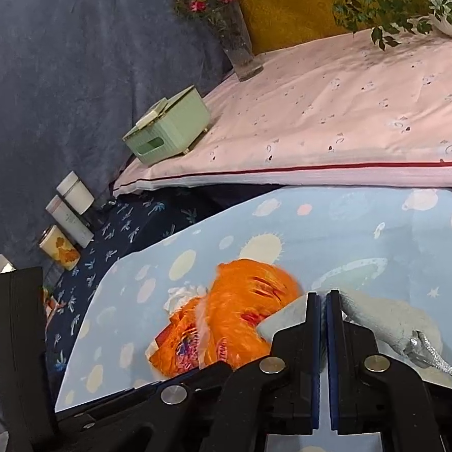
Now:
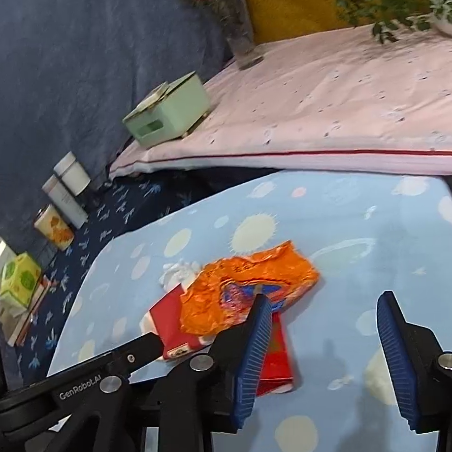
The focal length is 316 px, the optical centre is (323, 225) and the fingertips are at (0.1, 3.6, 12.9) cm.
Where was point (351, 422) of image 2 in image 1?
out of view
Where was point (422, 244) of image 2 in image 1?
[436, 263]
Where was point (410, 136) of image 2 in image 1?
[417, 147]
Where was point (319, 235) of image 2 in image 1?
[328, 255]
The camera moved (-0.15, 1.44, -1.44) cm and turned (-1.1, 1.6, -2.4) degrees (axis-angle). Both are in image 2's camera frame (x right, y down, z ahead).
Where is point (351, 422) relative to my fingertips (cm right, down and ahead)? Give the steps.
Same point in image 1: out of view, so can't triangulate
Depth ≈ 19.0 cm
Right of the camera ≈ 2.0 cm
Down from the camera ≈ 13.9 cm
From the fingertips = (right, down, depth) − fingertips = (2.0, 13.9, 19.0) − (0.1, 3.6, 12.9) = (1.9, 10.3, 6.1) cm
Would closing now pinch that exact spot? no
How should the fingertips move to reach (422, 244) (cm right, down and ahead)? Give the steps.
Same point in image 1: (436, 263)
Lens distortion: too large to triangulate
Depth ≈ 27.4 cm
Right of the camera ≈ 8.9 cm
Down from the camera ≈ 1.7 cm
From the fingertips = (right, down, depth) − fingertips = (8.9, 1.7, 27.4) − (0.1, 3.6, 12.9) = (8.8, -1.9, 14.5) cm
Would closing now pinch that exact spot? no
